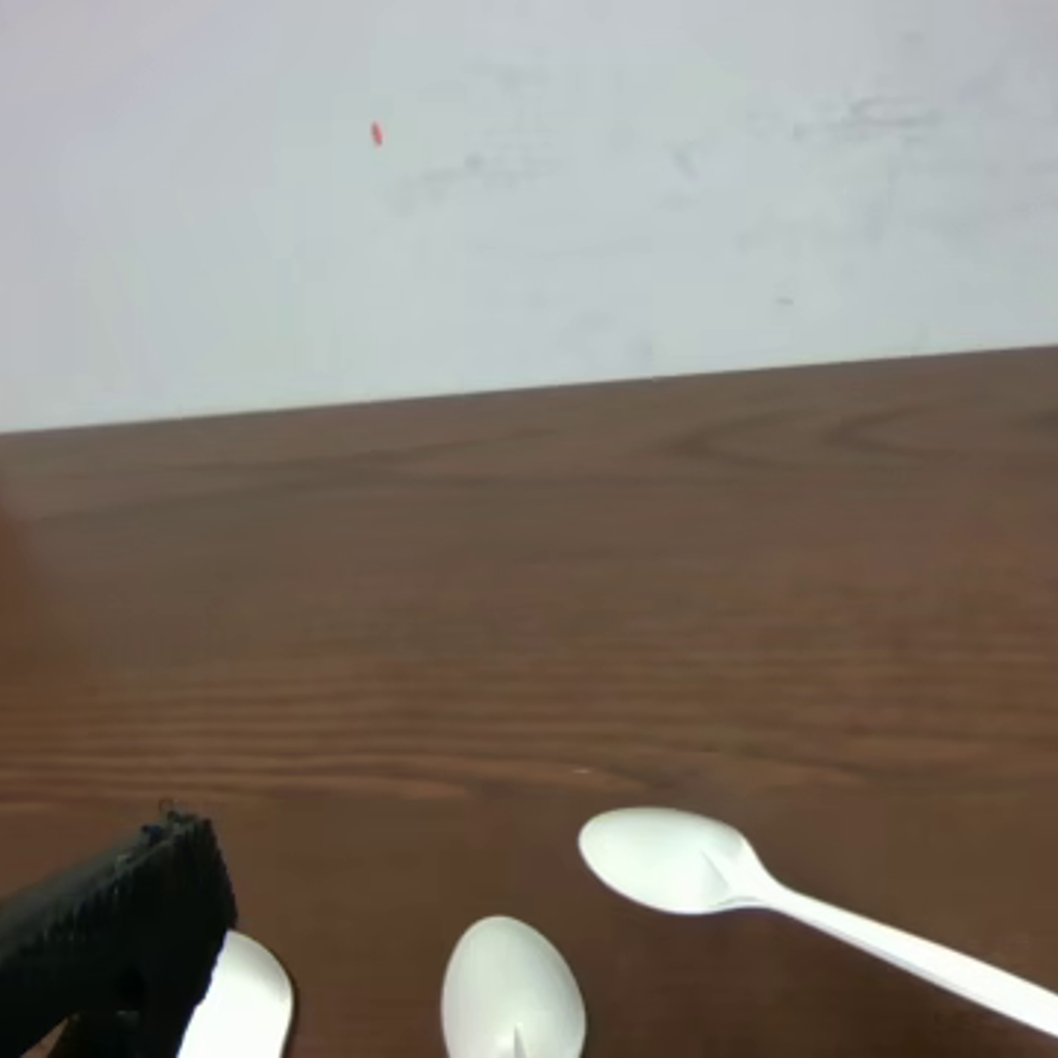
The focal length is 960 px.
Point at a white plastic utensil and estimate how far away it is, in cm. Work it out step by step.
Pixel: (512, 994)
Edges: (445, 987), (577, 987)
Span in the image = 577 - 445 = 132 px
Physical span: about 3.8 cm
Distance = focal length * physical span / span in the image = 960 * 3.8 / 132 = 27.6 cm
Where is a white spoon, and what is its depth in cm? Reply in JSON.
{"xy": [668, 856], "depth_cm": 29.6}
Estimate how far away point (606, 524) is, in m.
0.473
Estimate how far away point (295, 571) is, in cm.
47.0
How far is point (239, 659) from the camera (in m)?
0.413
